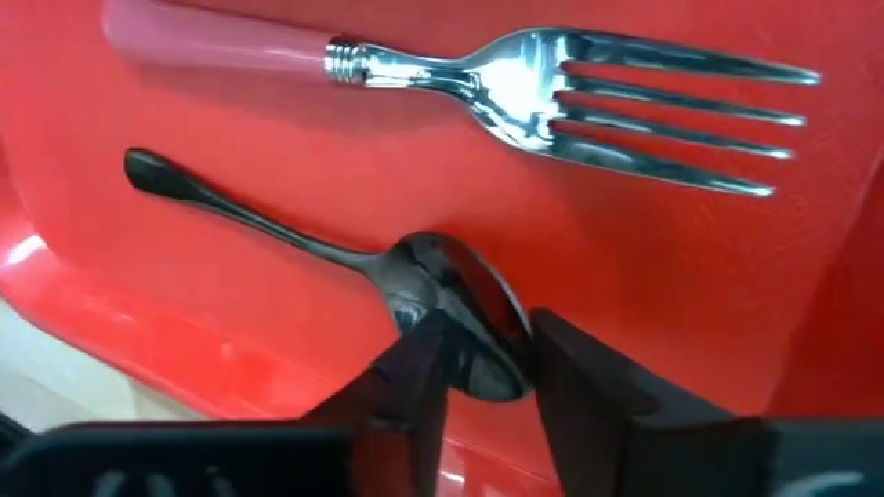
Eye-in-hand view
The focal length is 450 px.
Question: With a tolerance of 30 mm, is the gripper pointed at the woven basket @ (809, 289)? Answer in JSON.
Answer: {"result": null}

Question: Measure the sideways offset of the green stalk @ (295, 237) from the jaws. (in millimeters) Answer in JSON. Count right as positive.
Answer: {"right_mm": null}

